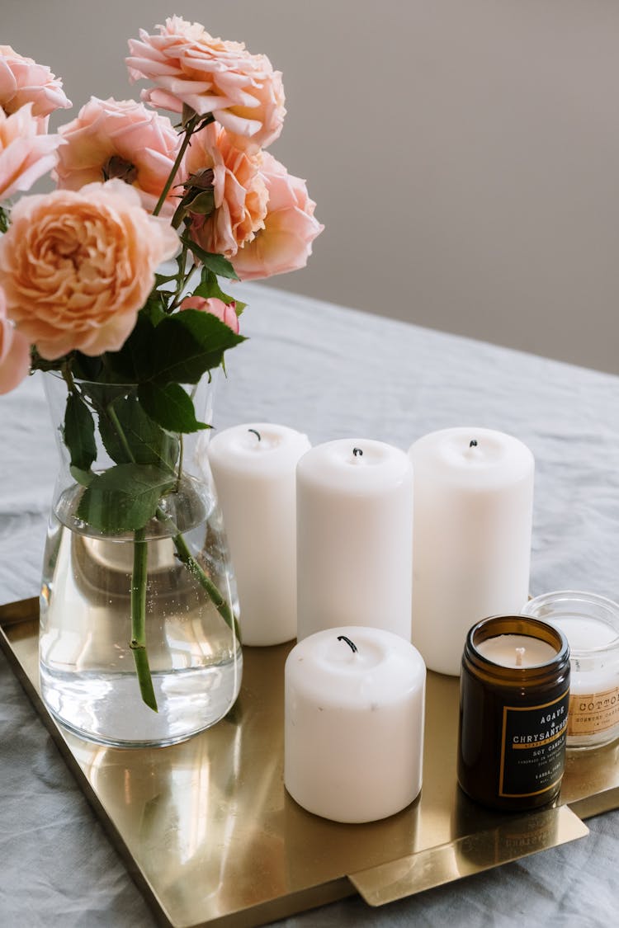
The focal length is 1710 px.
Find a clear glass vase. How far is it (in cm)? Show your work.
Pixel: (136, 591)
Endpoints: (128, 390), (144, 743)
Size in the image = √((144 − 128)² + (743 − 390)²) = 353 px
Actual size ≈ 20.5 cm
Distance = focal length × actual size ÷ size in the image = 1710 × 20.5 ÷ 353 = 99.3 cm
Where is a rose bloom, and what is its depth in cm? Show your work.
Pixel: (210, 81)
Endpoints: (129, 40), (282, 120)
Size in the image = √((282 − 129)² + (120 − 40)²) = 173 px
Actual size ≈ 8.3 cm
Distance = focal length × actual size ÷ size in the image = 1710 × 8.3 ÷ 173 = 82.0 cm
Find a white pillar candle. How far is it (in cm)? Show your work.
Pixel: (468, 535)
Endpoints: (449, 673), (483, 430)
Size in the image = √((483 − 449)² + (673 − 430)²) = 245 px
Actual size ≈ 15.3 cm
Distance = focal length × actual size ÷ size in the image = 1710 × 15.3 ÷ 245 = 106.8 cm
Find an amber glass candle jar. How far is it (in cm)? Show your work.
Pixel: (513, 712)
Endpoints: (509, 808), (519, 615)
Size in the image = √((519 − 509)² + (808 − 615)²) = 193 px
Actual size ≈ 10.6 cm
Distance = focal length × actual size ÷ size in the image = 1710 × 10.6 ÷ 193 = 93.9 cm
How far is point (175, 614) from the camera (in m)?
0.985
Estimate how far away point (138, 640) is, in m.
0.967
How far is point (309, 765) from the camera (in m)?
0.945
